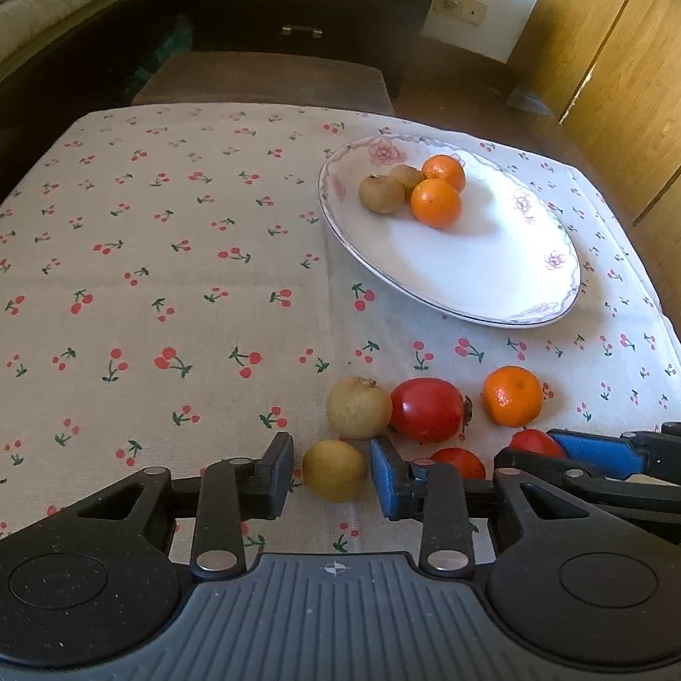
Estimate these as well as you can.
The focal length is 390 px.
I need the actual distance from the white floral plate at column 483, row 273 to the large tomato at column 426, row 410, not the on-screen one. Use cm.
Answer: 12.5 centimeters or so.
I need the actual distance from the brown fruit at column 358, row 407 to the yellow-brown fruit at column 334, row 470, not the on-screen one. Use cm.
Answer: 3.1 centimeters or so.
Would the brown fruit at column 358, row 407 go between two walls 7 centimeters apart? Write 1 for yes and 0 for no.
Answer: 1
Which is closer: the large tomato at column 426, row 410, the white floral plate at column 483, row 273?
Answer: The large tomato is the nearer one.
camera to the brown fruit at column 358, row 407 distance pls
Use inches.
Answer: About 6.5 inches from the camera.
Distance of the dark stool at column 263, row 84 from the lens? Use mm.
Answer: 344 millimeters, roughly.
